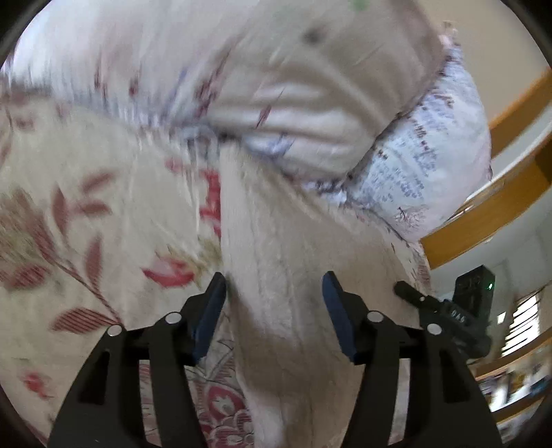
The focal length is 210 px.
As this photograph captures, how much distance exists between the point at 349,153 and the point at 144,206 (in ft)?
0.748

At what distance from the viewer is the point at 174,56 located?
0.105 m

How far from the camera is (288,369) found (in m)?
0.112

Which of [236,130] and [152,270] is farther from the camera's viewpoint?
[236,130]

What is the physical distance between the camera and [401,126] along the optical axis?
271 millimetres

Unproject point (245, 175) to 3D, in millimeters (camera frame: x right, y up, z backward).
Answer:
(-27, 45, -186)

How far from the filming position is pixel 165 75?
117 millimetres

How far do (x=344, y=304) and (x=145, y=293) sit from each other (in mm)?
114

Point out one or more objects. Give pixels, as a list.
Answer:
- flowered bedspread (86,214)
- wooden headboard ledge (500,193)
- cream cable-knit sweater (276,262)

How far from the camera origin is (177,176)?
0.165 m

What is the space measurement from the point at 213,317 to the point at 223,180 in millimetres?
128

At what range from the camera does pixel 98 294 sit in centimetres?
8.8

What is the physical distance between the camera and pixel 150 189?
5.67 inches

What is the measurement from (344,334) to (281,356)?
0.185ft

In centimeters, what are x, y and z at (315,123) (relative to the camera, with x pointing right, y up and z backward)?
(4.1, 10.2, -19.3)

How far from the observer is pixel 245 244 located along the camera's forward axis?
15.0cm

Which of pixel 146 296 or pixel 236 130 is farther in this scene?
pixel 236 130

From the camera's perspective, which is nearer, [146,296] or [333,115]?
[146,296]
